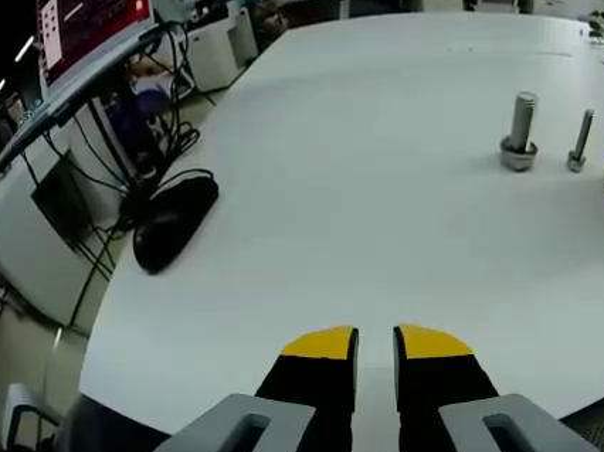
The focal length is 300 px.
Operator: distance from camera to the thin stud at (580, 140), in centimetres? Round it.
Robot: Somewhere near 17 centimetres.
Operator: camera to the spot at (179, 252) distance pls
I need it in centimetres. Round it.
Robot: About 26 centimetres from the camera.
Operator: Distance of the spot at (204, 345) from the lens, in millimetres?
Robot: About 191 millimetres from the camera.
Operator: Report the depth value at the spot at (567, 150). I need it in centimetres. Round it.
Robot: Roughly 20 centimetres from the viewpoint.
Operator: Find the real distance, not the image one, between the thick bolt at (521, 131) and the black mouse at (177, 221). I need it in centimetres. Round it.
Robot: I'd say 31 centimetres.
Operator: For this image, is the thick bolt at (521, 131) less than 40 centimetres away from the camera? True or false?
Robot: True.
